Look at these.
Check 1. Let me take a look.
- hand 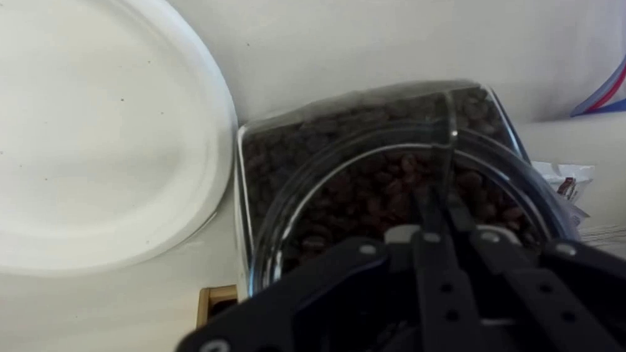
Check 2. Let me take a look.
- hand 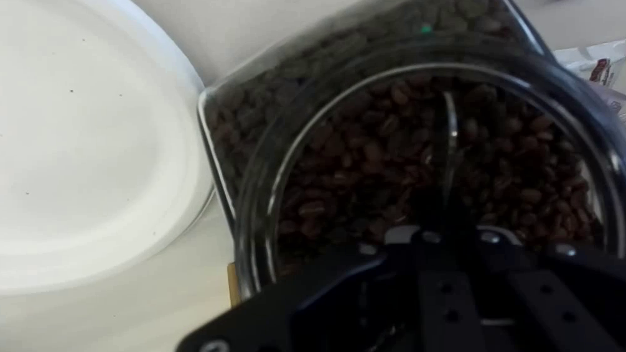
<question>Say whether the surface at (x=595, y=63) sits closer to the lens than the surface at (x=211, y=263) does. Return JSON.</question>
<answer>{"estimate": true}</answer>
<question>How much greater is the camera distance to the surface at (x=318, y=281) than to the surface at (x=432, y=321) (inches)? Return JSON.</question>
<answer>{"estimate_in": 0.8}</answer>
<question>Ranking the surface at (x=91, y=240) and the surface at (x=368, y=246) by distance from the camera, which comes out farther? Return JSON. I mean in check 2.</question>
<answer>{"estimate": "surface at (x=91, y=240)"}</answer>
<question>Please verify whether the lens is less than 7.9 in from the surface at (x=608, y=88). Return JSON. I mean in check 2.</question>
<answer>{"estimate": false}</answer>
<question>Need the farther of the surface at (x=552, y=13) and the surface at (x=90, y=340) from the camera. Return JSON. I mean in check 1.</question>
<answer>{"estimate": "surface at (x=90, y=340)"}</answer>
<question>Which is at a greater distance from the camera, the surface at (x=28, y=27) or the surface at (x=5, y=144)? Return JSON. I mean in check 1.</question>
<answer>{"estimate": "surface at (x=5, y=144)"}</answer>
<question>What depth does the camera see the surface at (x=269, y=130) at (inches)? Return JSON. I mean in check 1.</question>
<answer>{"estimate_in": 8.5}</answer>
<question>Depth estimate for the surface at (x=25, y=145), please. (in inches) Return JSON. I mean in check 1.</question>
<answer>{"estimate_in": 11.2}</answer>
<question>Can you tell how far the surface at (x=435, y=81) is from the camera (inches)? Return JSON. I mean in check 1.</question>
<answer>{"estimate_in": 11.4}</answer>
